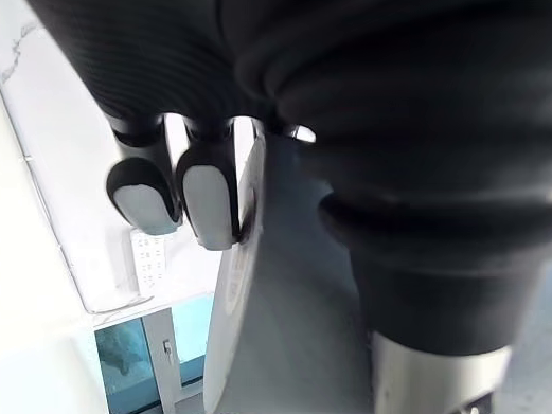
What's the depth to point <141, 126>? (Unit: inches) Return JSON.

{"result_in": 3.8}

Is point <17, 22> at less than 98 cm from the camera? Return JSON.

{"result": true}

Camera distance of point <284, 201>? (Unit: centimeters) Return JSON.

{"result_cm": 9.0}

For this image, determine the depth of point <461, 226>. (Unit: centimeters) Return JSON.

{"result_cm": 5.3}

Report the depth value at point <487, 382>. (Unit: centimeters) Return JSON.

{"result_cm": 6.7}

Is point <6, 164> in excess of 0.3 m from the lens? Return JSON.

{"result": true}

